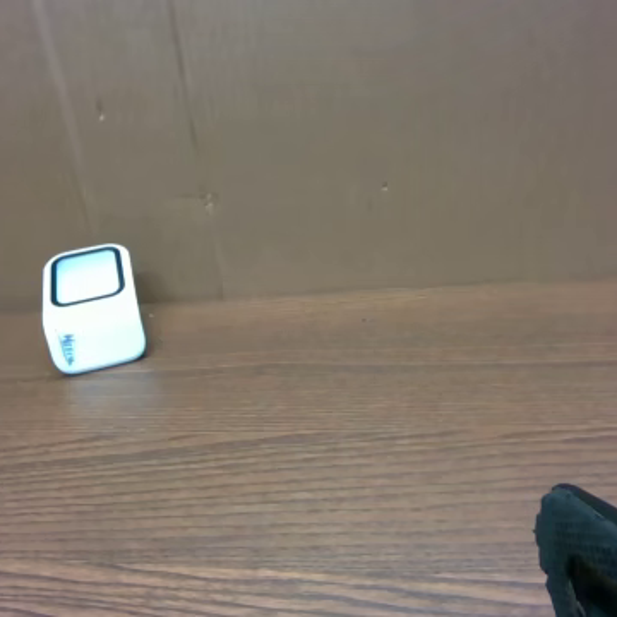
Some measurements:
Tell me the width of the scanner in the real world. Tell me briefly.

Something like 0.092 m.

